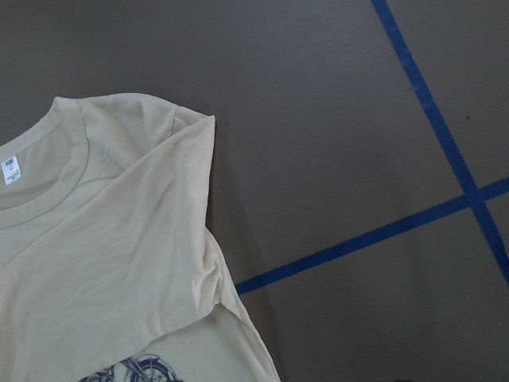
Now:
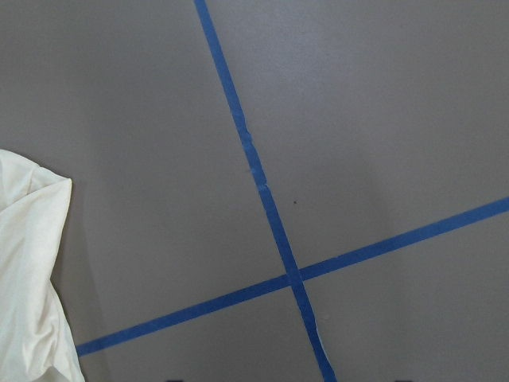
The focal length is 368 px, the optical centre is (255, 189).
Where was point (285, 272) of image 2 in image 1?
[462, 193]
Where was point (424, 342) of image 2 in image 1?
out of view
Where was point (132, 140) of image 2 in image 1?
[274, 70]
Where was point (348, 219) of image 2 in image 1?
out of view
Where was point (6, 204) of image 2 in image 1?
[151, 147]
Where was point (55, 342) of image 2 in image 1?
[220, 279]
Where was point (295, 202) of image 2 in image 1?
[468, 117]
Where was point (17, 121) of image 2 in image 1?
[148, 64]
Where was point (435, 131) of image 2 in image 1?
out of view
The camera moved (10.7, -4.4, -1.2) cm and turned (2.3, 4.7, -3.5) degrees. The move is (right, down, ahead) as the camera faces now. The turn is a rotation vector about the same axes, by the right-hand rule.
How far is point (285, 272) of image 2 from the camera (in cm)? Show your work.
In image 1: (462, 193)
Lens distortion: small
Without the rotation = (462, 193) rotated by (-2.3, -4.7, 3.5) degrees = (423, 219)
Parallax in x = 423 - 285 = 138 px
Pixels from centre = 423 - 255 = 168 px
Depth = (focal length × move right - pixels from centre × move ahead) / parallax = (368 × 10.7 - 168 × (-1.2)) / 138 = (3937.6 - (-201.6)) / 138 = 4139.2 / 138 = 30.0 cm
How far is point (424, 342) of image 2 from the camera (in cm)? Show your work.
In image 1: out of view, so can't triangulate
Depth by eye ≈ 27.7 cm
